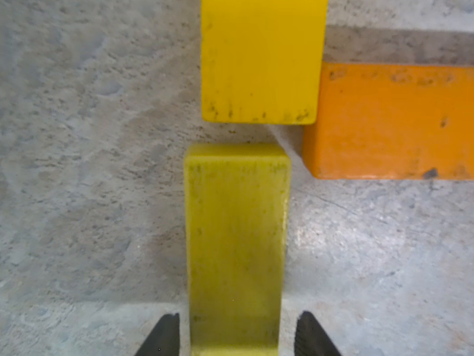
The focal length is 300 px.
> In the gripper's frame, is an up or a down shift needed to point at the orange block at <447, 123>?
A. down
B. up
B. up
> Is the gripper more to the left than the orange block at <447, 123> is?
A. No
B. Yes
B. Yes
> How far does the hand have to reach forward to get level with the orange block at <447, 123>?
0.9cm.
